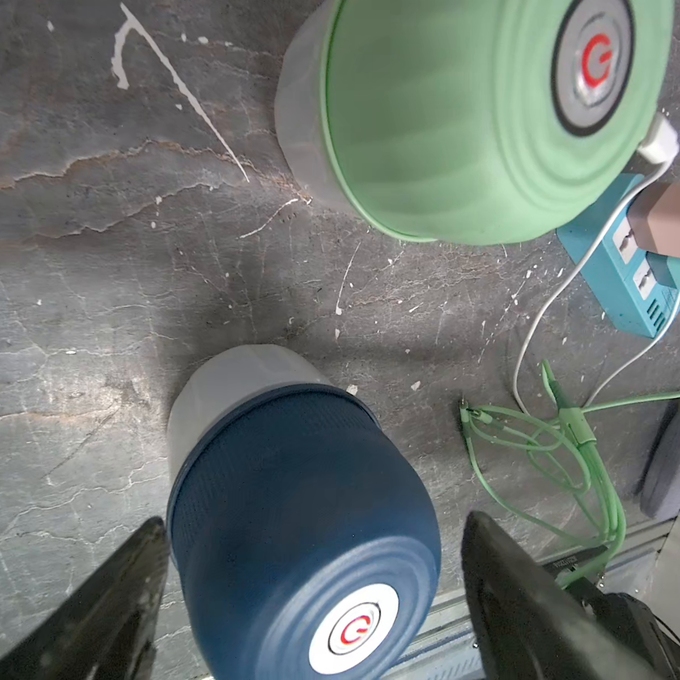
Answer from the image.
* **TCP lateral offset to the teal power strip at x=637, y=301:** 247 millimeters to the right.
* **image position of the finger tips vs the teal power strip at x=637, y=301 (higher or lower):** Lower.
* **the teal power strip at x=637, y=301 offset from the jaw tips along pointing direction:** 206 millimeters.
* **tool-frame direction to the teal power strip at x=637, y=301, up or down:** Down.
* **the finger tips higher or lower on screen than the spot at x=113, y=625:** Higher.
